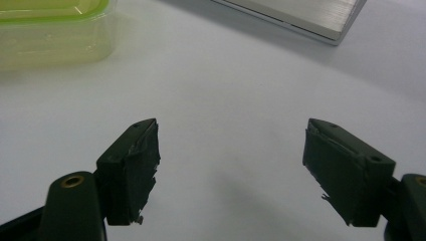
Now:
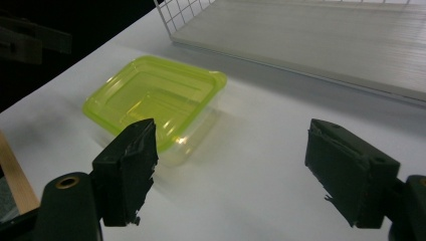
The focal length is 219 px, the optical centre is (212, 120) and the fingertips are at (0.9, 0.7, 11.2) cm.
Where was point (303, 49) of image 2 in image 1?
out of view
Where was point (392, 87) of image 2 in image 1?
[287, 16]
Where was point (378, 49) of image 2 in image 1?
out of view
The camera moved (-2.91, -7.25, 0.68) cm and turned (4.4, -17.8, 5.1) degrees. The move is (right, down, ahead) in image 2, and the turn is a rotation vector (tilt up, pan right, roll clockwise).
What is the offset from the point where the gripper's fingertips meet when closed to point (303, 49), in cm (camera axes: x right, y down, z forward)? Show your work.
In image 1: out of view, so can't triangulate
Estimated depth ≈ 27.3 cm
Right of the camera ≈ 11.5 cm
Down from the camera ≈ -8.9 cm
Offset = (right, down, depth) - fingertips = (11.5, -8.9, 27.3) - (0.9, 0.7, 11.2) = (10.6, -9.6, 16.1) cm
If I closed now, would that point be between the fingertips? no
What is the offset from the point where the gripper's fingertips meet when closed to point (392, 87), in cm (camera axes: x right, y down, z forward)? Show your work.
In image 1: (287, 16)
Lens distortion: small
Corrected for the turn = (287, 16) rotated by (-4.4, 17.8, -5.1) degrees = (359, 11)
Disparity in y = 11 - 87 = -76 px
Pixels from centre = 11 - 120 = -109 px
Depth = (focal length × move down - pixels from centre × move ahead) / disparity = (219 × (-7.25) - (-109) × 0.68) / (-76) = (-1587.75 - (-74.12)) / (-76) = -1513.63 / (-76) = 19.9 cm
Right of the camera ≈ 16.5 cm
Down from the camera ≈ -3.0 cm
Offset = (right, down, depth) - fingertips = (16.5, -3.0, 19.9) - (0.9, 0.7, 11.2) = (15.6, -3.7, 8.7) cm
If I closed now, would that point be between the fingertips? no
